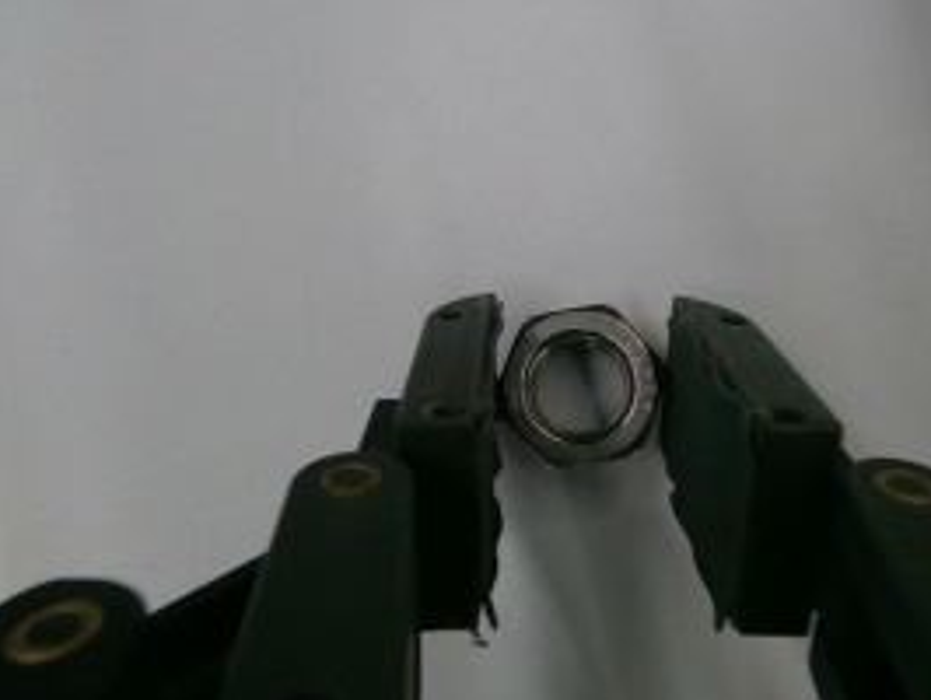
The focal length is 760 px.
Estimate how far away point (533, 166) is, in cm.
12.1
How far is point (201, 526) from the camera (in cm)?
11.5
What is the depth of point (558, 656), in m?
0.106
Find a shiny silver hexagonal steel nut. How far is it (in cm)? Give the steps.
Pixel: (586, 327)
Opposite edges: (570, 309), (589, 458)
Size in the image = sqrt((589 - 570)^2 + (458 - 309)^2) = 150 px
Actual size ≈ 1.8 cm
Depth = focal length * actual size / size in the image = 760 * 1.8 / 150 = 9.1 cm
